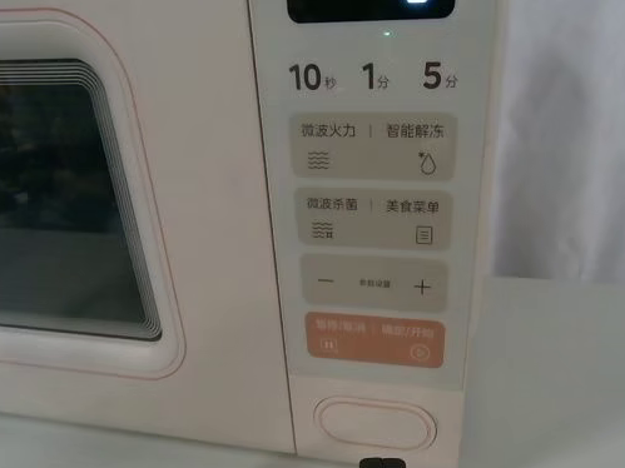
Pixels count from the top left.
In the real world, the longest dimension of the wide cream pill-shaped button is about 6 cm.
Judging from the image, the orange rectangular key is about 6 cm long.
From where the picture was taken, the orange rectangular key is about 21 cm away.
